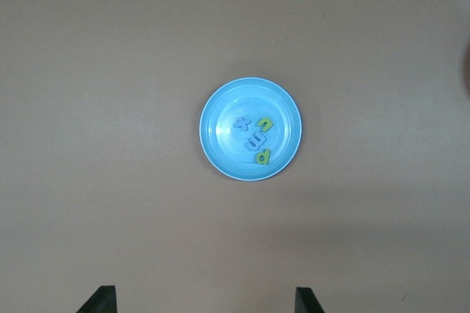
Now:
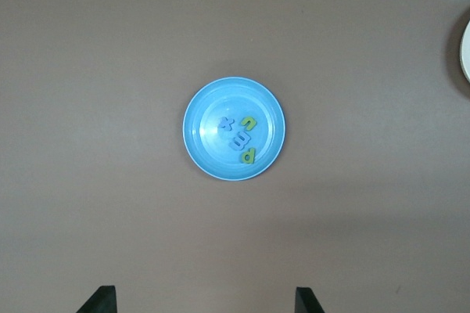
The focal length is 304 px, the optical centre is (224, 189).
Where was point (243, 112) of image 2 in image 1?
[260, 113]
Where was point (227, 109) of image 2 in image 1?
[245, 110]
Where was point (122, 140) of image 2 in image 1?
[137, 135]
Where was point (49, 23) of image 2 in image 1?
[71, 14]
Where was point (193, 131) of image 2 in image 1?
[209, 130]
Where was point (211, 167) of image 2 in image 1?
[225, 166]
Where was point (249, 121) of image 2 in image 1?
[266, 122]
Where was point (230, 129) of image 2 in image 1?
[246, 129]
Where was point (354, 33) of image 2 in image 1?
[374, 40]
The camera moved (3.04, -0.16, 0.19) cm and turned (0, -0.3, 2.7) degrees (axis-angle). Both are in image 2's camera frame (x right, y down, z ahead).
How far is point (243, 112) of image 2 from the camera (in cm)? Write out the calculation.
Match in image 1: (260, 113)
Lens distortion: small
Corrected for the turn = (260, 113) rotated by (0, 0.3, -2.7) degrees = (258, 111)
Disparity in x = 258 - 243 = 15 px
Pixels from centre = 258 - 224 = 34 px
Depth = (focal length × move right - pixels from centre × move ahead) / disparity = (304 × 3.04 - 34 × 0.19) / 15 = (924.16 - 6.46) / 15 = 917.7 / 15 = 61.2 cm
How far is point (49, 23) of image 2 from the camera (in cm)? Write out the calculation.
Match in image 1: (71, 14)
Lens distortion: small
Corrected for the turn = (71, 14) rotated by (0, 0.3, -2.7) degrees = (65, 22)
Disparity in x = 65 - 49 = 16 px
Pixels from centre = 65 - 224 = -159 px
Depth = (focal length × move right - pixels from centre × move ahead) / disparity = (304 × 3.04 - (-159) × 0.19) / 16 = (924.16 - (-30.21)) / 16 = 954.37 / 16 = 59.6 cm
